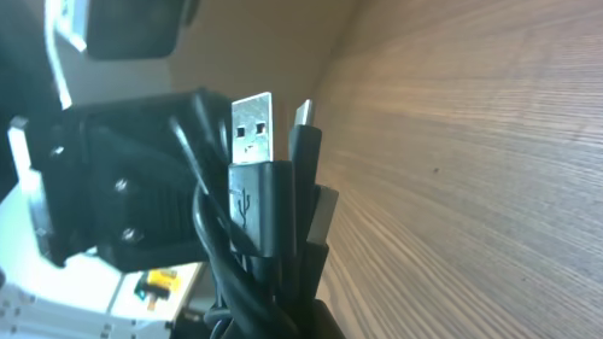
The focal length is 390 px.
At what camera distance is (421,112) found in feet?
1.565

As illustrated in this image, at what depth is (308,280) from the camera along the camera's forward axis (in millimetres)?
89

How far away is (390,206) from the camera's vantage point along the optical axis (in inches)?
17.87

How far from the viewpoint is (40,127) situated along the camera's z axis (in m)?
0.139

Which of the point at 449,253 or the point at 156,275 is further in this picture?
the point at 156,275

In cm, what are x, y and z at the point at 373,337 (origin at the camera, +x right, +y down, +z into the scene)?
(7.1, 16.6, 38.7)

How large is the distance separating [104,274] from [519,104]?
2.659 m

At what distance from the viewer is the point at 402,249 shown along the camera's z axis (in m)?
0.404

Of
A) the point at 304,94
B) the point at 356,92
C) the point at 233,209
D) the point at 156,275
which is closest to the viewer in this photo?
the point at 233,209

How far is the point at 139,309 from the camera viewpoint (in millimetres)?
2534

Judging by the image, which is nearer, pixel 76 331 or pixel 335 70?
pixel 76 331

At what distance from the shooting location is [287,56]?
92.1 centimetres

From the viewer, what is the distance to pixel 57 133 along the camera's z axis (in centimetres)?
14.0

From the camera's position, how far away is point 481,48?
1.382ft

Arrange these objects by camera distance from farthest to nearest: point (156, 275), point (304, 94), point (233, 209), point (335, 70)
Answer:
point (156, 275) > point (304, 94) > point (335, 70) > point (233, 209)

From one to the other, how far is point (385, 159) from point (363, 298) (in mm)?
179

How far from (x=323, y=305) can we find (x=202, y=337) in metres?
0.395

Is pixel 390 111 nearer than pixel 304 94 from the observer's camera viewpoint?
Yes

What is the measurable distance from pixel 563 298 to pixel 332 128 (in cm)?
52.9

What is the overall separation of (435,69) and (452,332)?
0.313 meters

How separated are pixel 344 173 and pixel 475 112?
24.8 cm

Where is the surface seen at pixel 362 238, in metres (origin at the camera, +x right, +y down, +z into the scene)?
(0.074, 0.084, 0.481)

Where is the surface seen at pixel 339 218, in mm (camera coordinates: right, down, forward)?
(54, 71, 561)
